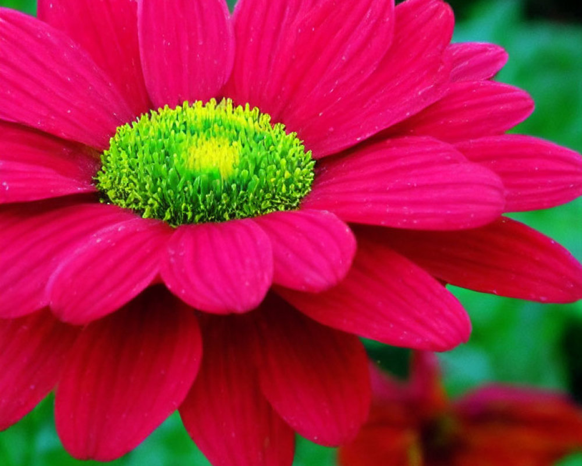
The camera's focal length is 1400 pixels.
Can you estimate how wide the pink petal at (408, 186) actually is?

That'd be about 0.8 cm.

How far from the camera would you say the flower disc florets at (205, 165) is?

13.7 cm.

The flower disc florets at (205, 165): how long?

Maybe 2.1 cm.

Please report the distance between the lens and the pink petal at (408, 186).

It's roughly 12.2 cm from the lens.

